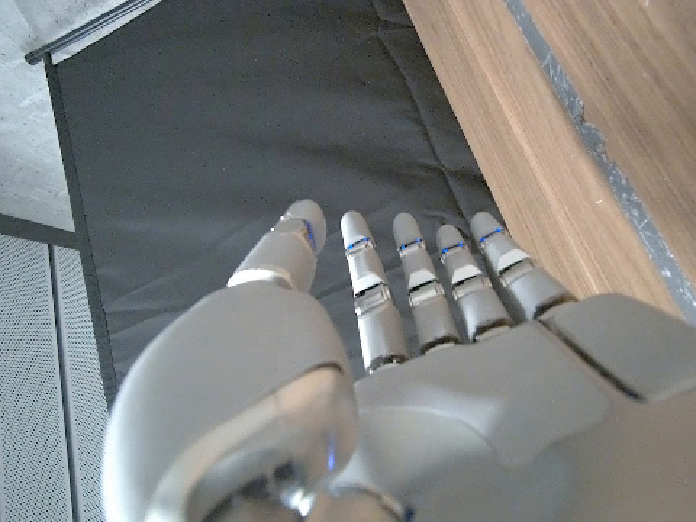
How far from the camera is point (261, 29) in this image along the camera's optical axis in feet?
2.372

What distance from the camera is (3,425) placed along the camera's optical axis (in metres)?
1.116

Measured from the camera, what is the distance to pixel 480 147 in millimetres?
471

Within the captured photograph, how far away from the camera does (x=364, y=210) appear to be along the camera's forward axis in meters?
0.565

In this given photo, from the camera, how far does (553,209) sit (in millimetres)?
304

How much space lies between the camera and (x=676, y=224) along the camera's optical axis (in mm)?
158

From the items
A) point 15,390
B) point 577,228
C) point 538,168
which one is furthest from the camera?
point 15,390

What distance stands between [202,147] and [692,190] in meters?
0.761

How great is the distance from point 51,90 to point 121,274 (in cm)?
50.6

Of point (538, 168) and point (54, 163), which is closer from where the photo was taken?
point (538, 168)

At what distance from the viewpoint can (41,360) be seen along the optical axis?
4.140 ft

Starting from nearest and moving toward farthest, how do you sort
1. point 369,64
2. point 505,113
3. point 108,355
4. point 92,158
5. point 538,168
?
1. point 538,168
2. point 505,113
3. point 369,64
4. point 108,355
5. point 92,158

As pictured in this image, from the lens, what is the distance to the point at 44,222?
1.450m

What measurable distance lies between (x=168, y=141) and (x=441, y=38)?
0.591m

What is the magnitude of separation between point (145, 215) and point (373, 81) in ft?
1.753

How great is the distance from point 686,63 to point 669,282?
119mm

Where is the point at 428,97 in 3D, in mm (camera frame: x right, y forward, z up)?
(148, 574, 269)

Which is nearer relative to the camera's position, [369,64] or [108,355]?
[369,64]

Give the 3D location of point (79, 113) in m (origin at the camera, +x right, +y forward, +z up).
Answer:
(-0.626, 0.855, 0.318)

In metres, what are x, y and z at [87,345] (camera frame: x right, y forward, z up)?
(-1.008, 1.395, -0.310)

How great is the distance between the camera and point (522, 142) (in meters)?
0.319

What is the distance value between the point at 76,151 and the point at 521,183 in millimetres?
967

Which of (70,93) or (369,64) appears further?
(70,93)
